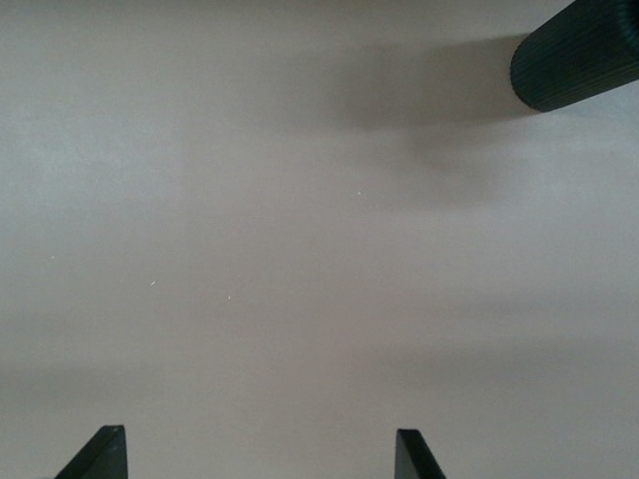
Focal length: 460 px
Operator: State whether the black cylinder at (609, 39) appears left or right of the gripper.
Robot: right
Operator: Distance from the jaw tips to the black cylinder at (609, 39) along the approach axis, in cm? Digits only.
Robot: 25
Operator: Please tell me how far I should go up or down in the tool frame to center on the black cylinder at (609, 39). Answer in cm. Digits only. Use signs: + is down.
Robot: -23
